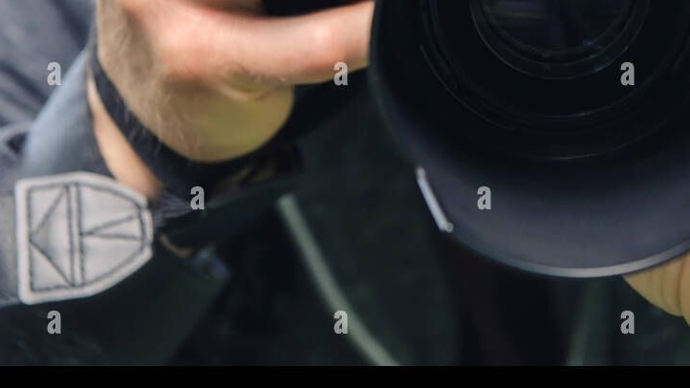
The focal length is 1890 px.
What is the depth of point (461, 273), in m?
0.637
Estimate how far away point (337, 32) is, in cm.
47.6
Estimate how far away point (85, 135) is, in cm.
52.0
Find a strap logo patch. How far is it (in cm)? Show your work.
Location: (78, 235)
Edge pixels: (17, 258), (148, 208)
Size in the image = √((148 - 17)² + (258 - 208)²) = 140 px
Actual size ≈ 3.8 cm
Depth = focal length × actual size / size in the image = 1890 × 3.8 / 140 = 51.3 cm
